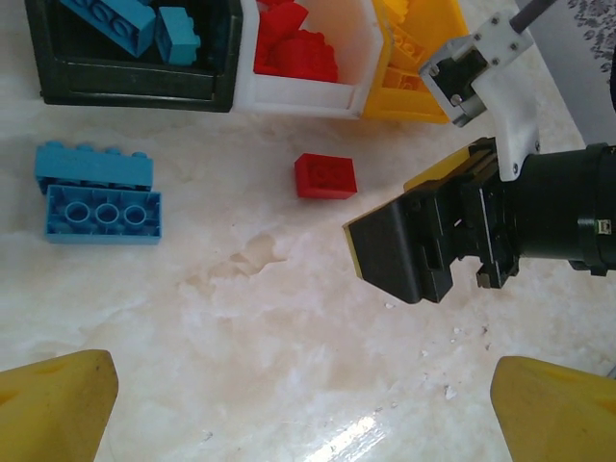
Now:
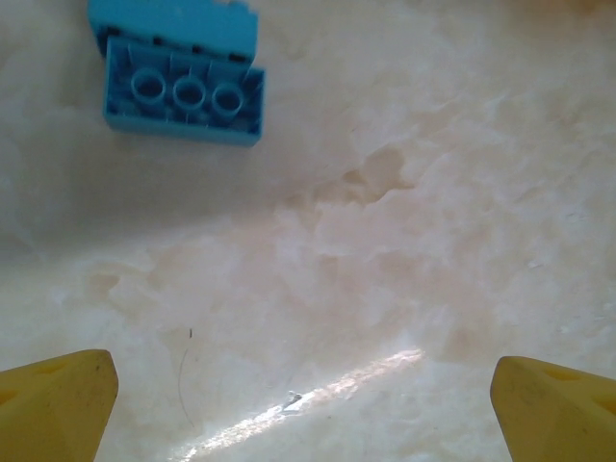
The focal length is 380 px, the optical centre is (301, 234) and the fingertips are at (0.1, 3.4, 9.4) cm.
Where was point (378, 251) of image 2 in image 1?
[263, 310]
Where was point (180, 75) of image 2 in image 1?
[100, 202]
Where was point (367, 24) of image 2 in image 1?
[236, 153]
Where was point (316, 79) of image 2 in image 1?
[202, 193]
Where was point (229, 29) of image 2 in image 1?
[133, 171]
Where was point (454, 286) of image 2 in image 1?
[329, 329]
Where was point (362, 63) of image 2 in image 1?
[235, 179]
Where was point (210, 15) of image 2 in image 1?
[119, 163]
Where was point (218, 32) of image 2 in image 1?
[125, 173]
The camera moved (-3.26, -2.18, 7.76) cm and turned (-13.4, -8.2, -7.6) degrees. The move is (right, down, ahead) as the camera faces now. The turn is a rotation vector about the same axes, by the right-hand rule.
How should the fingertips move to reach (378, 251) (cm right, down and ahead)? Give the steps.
Same point in image 1: (263, 310)
Lens distortion: small
Without the rotation = (263, 310) rotated by (13.4, 8.2, 7.6) degrees = (314, 218)
Parallax in x = 314 − 378 = -64 px
Pixels from centre = 314 − 301 = 13 px
Depth = (focal length × move right − pixels from centre × move ahead) ÷ parallax = (380 × (-3.26) − 13 × 7.76) ÷ (-64) = (-1238.8 − 100.88) ÷ (-64) = -1339.68 ÷ (-64) = 20.9 cm
Right of the camera = (x − centre x) × depth ÷ focal length = (378 − 301) × 20.9 ÷ 380 = 4.2 cm
Down from the camera = (y − centre y) × depth ÷ focal length = (251 − 234) × 20.9 ÷ 380 = 0.9 cm
Offset = (right, down, depth) − fingertips = (4.2, 0.9, 20.9) − (0.1, 3.4, 9.4) = (4.1, -2.5, 11.5) cm
Would the fingertips close on that exact spot? no
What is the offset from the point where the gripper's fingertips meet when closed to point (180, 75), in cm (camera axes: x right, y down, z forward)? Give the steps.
Same point in image 1: (100, 202)
Lens distortion: small, but the point shifts too little to triangulate reliably
Estimated depth ≈ 16.2 cm
Right of the camera = (x − centre x) × depth ÷ focal length = (180 − 301) × 16.2 ÷ 380 = -5.2 cm
Down from the camera = (y − centre y) × depth ÷ focal length = (75 − 234) × 16.2 ÷ 380 = -6.8 cm
Offset = (right, down, depth) − fingertips = (-5.2, -6.8, 16.2) − (0.1, 3.4, 9.4) = (-5.3, -10.2, 6.8) cm
Would the fingertips close on that exact spot? no
